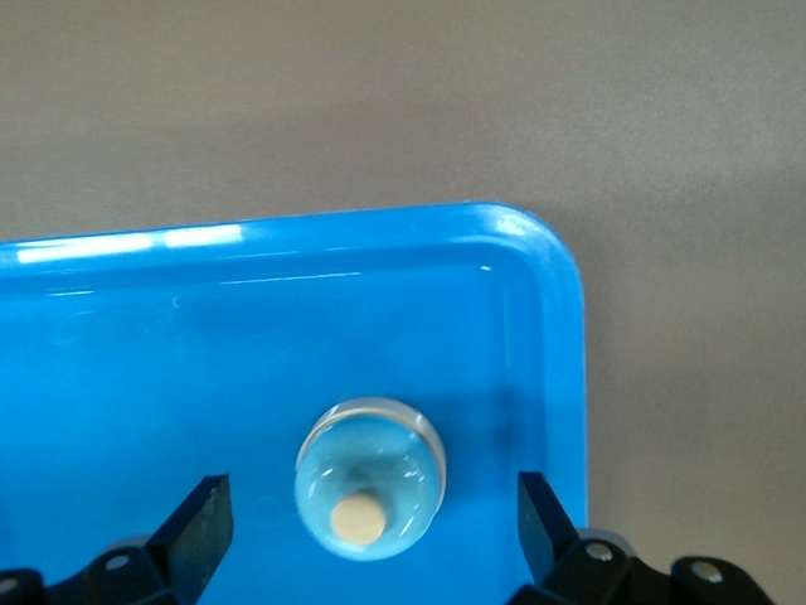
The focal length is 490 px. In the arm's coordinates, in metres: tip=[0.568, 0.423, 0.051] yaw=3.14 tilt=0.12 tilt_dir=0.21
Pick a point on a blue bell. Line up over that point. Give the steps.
Blue bell: at (369, 477)
Spot straight below the gripper: (383, 453)
Error right in the picture: about -0.005 m
Error up in the picture: about -0.008 m
Picture right, in the arm's axes = (cos(yaw), sin(yaw)) = (cos(3.14), sin(3.14)) = (-1.000, 0.002)
Picture up, in the arm's axes = (-sin(yaw), cos(yaw)) = (-0.002, -1.000)
Move = error right * picture right + error up * picture up = -0.005 * (-1.000, 0.002) + (-0.008) * (-0.002, -1.000) = (0.005, 0.008) m
Target = tip + move = (0.568, 0.423) + (0.005, 0.008) = (0.573, 0.431) m
Distance to move = sqrt(0.005^2 + 0.008^2) = 0.009 m
Lined up to begin with (within 0.02 m)? 0.009 < 0.02, so yes
